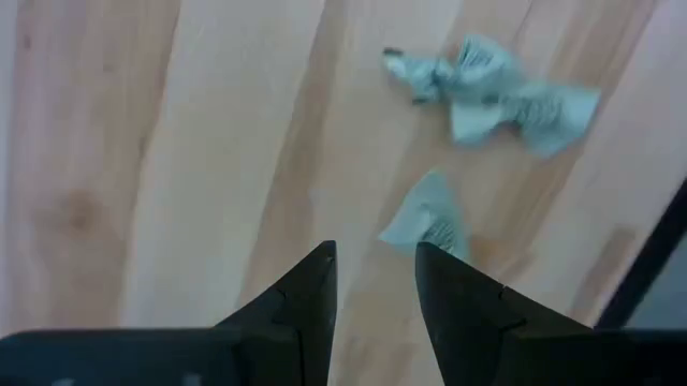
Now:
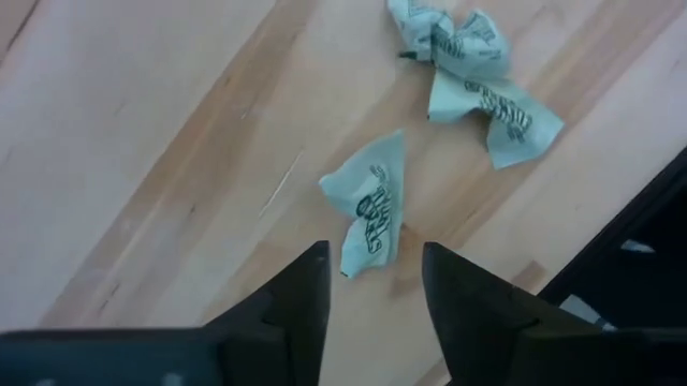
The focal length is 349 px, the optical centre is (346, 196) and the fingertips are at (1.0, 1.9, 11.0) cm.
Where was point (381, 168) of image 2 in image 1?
[430, 204]
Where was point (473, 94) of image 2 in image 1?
[493, 109]
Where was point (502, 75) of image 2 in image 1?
[515, 79]
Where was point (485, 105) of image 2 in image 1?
[508, 114]
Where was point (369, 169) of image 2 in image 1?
[420, 209]
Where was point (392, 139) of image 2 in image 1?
[429, 179]
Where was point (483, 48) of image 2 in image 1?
[486, 72]
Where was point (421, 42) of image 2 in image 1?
[427, 89]
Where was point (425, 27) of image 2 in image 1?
[426, 77]
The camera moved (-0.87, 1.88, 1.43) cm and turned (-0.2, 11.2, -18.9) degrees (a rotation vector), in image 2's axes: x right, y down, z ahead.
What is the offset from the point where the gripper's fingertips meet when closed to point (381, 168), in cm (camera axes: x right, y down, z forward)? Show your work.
Match in image 1: (430, 204)
Lens distortion: small
With the camera's turn undone = (430, 204) rotated by (0.2, -11.2, 18.9) degrees = (355, 218)
Disparity in y = 218 − 168 = 50 px
Pixels from centre = 218 − 196 = 22 px
Depth = (focal length × move down − pixels from centre × move ahead) / disparity = (349 × 1.88 − 22 × 1.43) / 50 = (656.12 − 31.46) / 50 = 624.66 / 50 = 12.5 cm
Right of the camera = (x − centre x) × depth / focal length = (381 − 346) × 12.5 / 349 = 1.3 cm
Down from the camera = (y − centre y) × depth / focal length = (168 − 196) × 12.5 / 349 = -1.0 cm
Offset = (right, down, depth) − fingertips = (1.3, -1.0, 12.5) − (1.0, 1.9, 11.0) = (0.3, -2.9, 1.5) cm
Between the fingers? no
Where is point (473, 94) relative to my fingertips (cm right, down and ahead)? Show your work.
Match in image 1: (493, 109)
Lens distortion: small
With the camera's turn undone = (493, 109) rotated by (0.2, -11.2, 18.9) degrees = (438, 152)
Disparity in y = 152 − 94 = 58 px
Pixels from centre = 152 − 196 = -44 px
Depth = (focal length × move down − pixels from centre × move ahead) / disparity = (349 × 1.88 − (-44) × 1.43) / 58 = (656.12 − (-62.92)) / 58 = 719.04 / 58 = 12.4 cm
Right of the camera = (x − centre x) × depth / focal length = (473 − 346) × 12.4 / 349 = 4.5 cm
Down from the camera = (y − centre y) × depth / focal length = (94 − 196) × 12.4 / 349 = -3.6 cm
Offset = (right, down, depth) − fingertips = (4.5, -3.6, 12.4) − (1.0, 1.9, 11.0) = (3.5, -5.5, 1.4) cm
Between the fingers? no
